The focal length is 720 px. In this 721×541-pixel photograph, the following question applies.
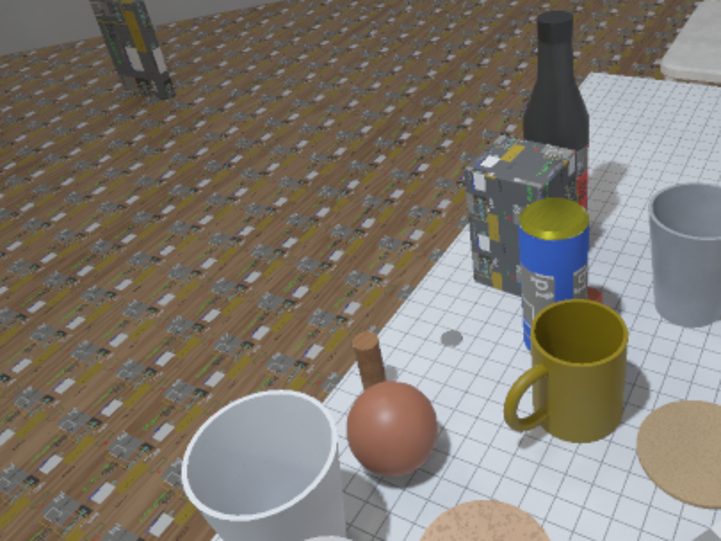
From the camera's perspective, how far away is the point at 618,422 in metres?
0.533

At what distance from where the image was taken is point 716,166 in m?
0.774

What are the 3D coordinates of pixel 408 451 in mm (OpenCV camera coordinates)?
(33, 123, 500)

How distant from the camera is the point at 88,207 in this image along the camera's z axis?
2.271m

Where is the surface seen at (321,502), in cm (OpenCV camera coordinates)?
(-2.2, 13.2, 42.6)

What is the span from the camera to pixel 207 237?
203.5 centimetres

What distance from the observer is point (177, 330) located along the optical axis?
5.738ft

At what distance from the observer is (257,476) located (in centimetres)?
50.0

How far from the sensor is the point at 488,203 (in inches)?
24.33

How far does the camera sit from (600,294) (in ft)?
2.031

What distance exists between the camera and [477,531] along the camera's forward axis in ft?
1.602

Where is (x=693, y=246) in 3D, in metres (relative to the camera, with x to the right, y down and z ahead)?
(0.255, -0.018, 0.534)
